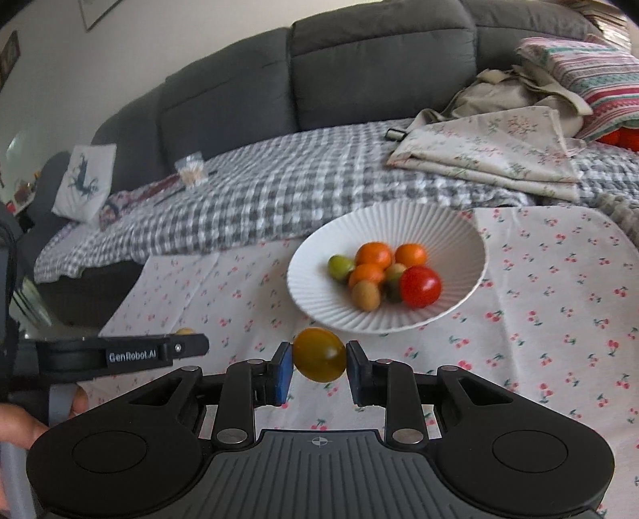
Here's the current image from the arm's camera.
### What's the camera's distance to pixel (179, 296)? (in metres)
0.432 metres

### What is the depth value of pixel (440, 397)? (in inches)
3.1 inches

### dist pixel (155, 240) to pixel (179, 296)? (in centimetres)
18.8 centimetres

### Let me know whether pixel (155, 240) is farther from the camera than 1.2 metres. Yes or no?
no

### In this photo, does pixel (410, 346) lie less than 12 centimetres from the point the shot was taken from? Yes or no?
no

